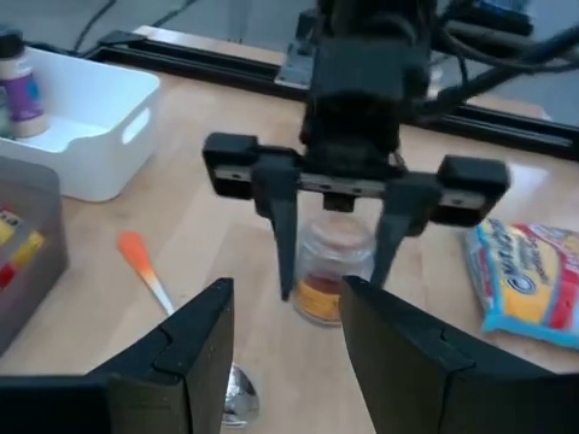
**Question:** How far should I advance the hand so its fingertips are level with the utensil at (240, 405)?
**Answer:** ~9.8 cm

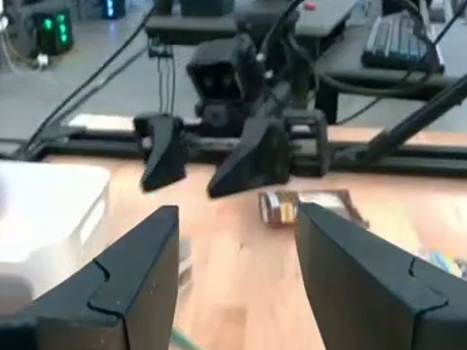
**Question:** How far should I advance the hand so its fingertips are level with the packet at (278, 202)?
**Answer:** ~37.2 cm

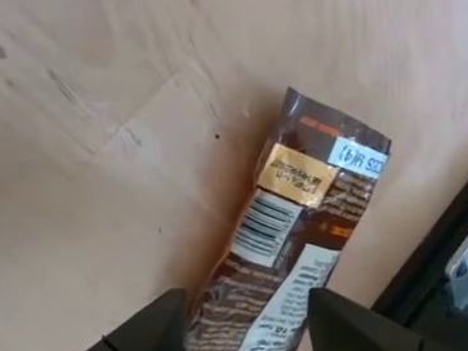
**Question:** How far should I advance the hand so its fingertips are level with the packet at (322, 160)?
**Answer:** ~4.4 cm

